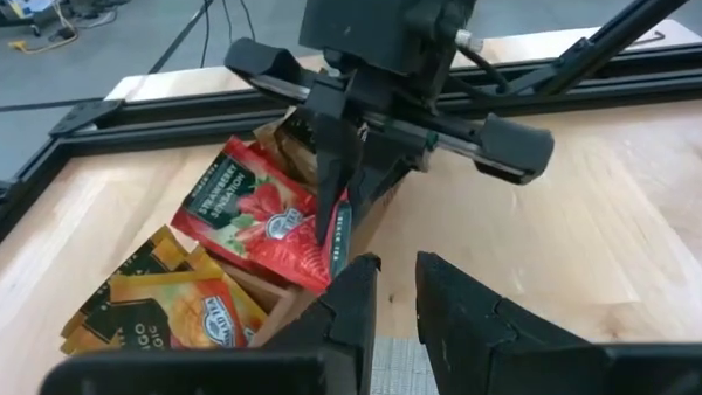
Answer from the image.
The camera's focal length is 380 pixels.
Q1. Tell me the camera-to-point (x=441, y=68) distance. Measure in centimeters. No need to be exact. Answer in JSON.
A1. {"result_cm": 19}

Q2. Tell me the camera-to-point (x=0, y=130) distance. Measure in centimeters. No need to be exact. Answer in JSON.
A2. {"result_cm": 229}

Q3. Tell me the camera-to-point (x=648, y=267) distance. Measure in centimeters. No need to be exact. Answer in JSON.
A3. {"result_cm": 24}

